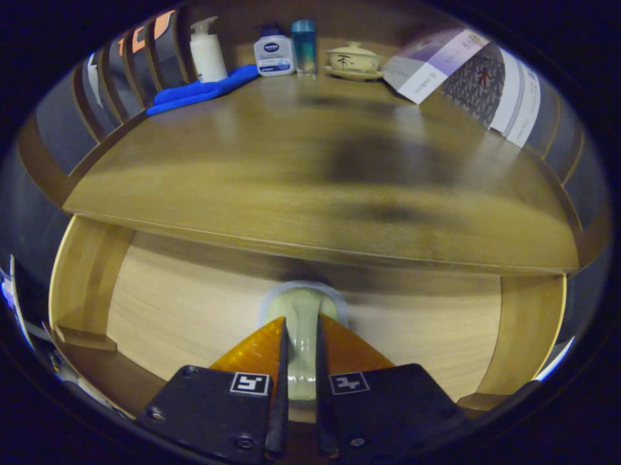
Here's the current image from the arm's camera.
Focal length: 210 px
* **true distance the point at x=413, y=122 to the point at x=241, y=150:** 13.8 cm
* **more distant of the point at x=235, y=106 / the point at x=295, y=126:** the point at x=235, y=106
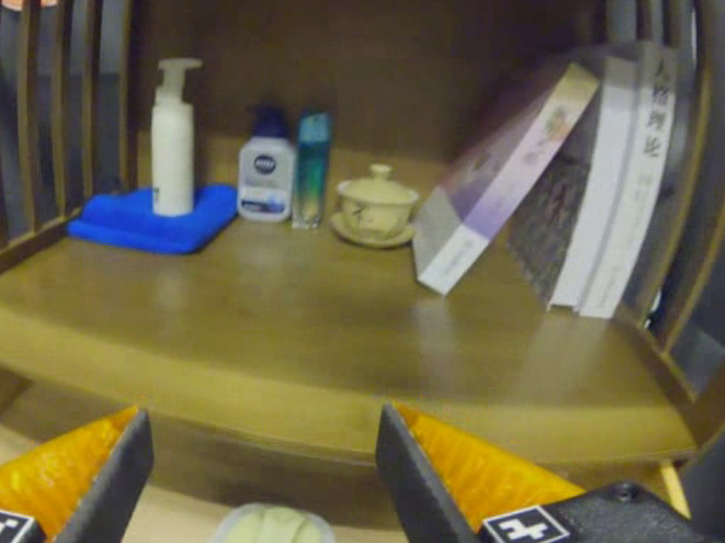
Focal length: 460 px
* **true distance the point at x=187, y=136 to the point at x=380, y=13:** 25.4 cm
* **more distant of the point at x=187, y=136 / the point at x=78, y=370:** the point at x=187, y=136
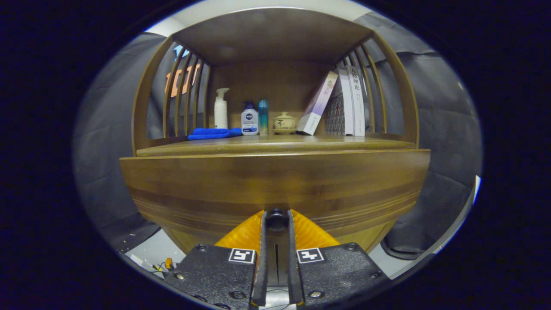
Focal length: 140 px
* **true distance the point at x=200, y=209 to the point at x=274, y=160:** 12.8 cm
* **more distant of the point at x=200, y=209 / the point at x=338, y=133:** the point at x=338, y=133
